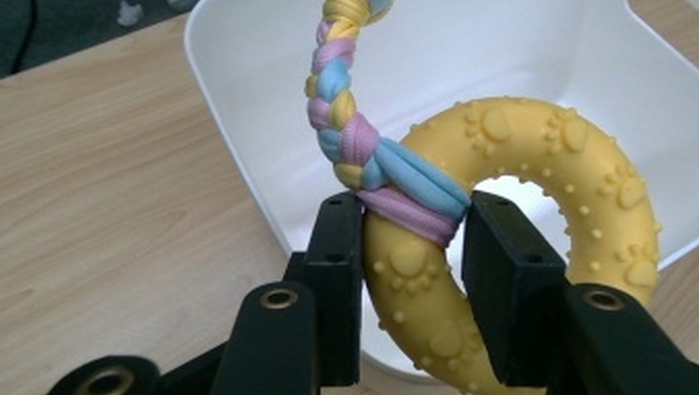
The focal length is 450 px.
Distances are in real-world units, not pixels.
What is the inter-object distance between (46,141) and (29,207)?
0.052 meters

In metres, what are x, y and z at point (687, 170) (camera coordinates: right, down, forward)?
(0.213, -0.017, 0.271)

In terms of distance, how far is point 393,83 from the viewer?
0.305m

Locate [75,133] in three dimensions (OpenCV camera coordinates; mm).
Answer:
(-196, -46, 330)

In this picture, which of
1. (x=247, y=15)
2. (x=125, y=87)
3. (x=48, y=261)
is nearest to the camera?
(x=247, y=15)

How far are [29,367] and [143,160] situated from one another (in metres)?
0.141

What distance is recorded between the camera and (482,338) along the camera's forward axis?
0.268ft

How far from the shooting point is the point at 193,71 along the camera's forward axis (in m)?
0.165

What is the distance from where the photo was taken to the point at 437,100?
0.332 metres

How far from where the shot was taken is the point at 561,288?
2.71 inches

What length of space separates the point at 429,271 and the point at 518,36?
28.9 cm

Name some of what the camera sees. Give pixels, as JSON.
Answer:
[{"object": "yellow ring toy", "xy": [540, 224]}]

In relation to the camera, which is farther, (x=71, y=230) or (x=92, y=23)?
(x=92, y=23)

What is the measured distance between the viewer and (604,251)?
0.272 ft

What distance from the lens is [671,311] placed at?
0.272 metres

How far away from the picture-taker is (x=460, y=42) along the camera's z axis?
0.304 metres

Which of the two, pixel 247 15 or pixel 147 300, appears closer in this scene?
pixel 247 15

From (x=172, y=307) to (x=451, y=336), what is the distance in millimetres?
232
